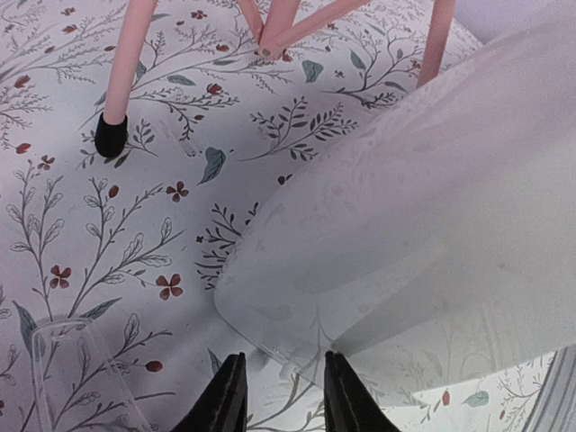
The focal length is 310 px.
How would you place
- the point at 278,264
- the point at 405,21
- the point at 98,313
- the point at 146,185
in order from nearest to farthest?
the point at 278,264, the point at 98,313, the point at 146,185, the point at 405,21

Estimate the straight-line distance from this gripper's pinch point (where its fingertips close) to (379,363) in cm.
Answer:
3.4

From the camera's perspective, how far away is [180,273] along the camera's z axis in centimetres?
15.1

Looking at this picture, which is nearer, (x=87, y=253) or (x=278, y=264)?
(x=278, y=264)

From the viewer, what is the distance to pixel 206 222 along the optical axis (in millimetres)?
167

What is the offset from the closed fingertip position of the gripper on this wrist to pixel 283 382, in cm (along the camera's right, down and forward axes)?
(-0.2, 3.5, 4.7)

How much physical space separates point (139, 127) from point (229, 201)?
0.262 feet

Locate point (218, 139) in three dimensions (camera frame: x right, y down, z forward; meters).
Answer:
(-0.043, -0.046, 0.191)

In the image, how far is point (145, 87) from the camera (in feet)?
0.637

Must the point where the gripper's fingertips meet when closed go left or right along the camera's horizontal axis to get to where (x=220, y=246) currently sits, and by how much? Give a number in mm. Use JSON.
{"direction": "left", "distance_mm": 36}

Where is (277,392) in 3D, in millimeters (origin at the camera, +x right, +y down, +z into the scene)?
(-4, 92, 138)

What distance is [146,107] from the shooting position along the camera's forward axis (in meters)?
0.187

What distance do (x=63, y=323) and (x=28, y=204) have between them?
2.96 inches

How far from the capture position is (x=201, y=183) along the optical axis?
6.91 inches

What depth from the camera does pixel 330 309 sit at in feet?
0.307

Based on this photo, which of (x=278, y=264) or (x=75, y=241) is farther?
(x=75, y=241)

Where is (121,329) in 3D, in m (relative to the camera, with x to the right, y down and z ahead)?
(-0.082, 0.059, 0.131)

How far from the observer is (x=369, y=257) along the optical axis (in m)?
0.075

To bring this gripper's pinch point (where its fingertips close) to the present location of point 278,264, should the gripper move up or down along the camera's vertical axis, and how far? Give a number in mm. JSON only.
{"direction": "up", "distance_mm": 35}

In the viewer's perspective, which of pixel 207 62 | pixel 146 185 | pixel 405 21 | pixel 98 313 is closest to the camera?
pixel 98 313

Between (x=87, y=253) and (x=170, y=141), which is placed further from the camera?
(x=170, y=141)

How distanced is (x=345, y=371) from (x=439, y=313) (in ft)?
0.102

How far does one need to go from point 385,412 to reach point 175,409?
0.378 ft

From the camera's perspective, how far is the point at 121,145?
162 millimetres

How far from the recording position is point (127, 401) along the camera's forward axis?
11.6cm

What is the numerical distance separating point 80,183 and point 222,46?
161mm

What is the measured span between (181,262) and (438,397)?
0.179m
